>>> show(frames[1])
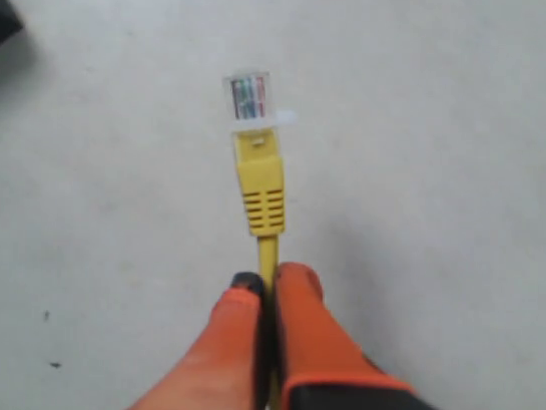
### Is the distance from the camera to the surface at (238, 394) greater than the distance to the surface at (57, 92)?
nope

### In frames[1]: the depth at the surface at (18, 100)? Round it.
The camera is 18 centimetres from the surface at (18, 100).

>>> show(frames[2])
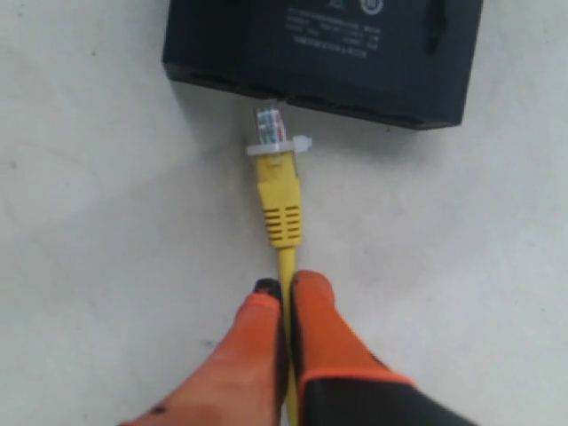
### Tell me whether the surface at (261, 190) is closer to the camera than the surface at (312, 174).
yep

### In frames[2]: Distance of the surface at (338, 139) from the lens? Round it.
It's roughly 14 centimetres from the lens.

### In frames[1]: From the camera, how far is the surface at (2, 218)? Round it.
That's 18 centimetres.

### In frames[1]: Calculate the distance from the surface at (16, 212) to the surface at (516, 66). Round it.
Roughly 18 centimetres.

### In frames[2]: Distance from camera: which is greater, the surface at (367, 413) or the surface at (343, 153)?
The surface at (343, 153) is the farther one.

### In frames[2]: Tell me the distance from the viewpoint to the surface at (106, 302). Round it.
Estimated at 13 centimetres.

